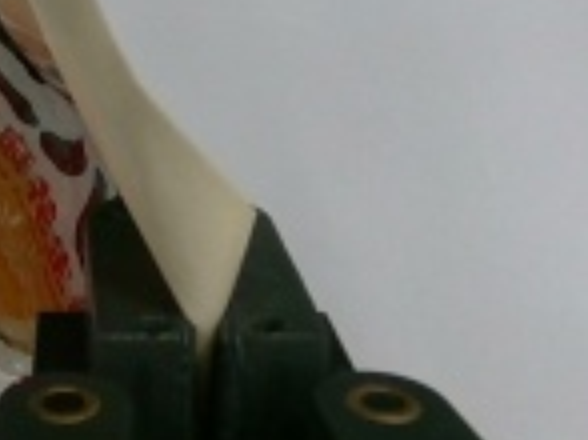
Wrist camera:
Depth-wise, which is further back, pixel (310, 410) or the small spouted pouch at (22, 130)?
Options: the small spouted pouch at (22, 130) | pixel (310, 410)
the small spouted pouch at (22, 130)

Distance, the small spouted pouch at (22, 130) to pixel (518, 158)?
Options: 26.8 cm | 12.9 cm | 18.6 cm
26.8 cm

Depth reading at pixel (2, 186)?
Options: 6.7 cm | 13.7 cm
13.7 cm

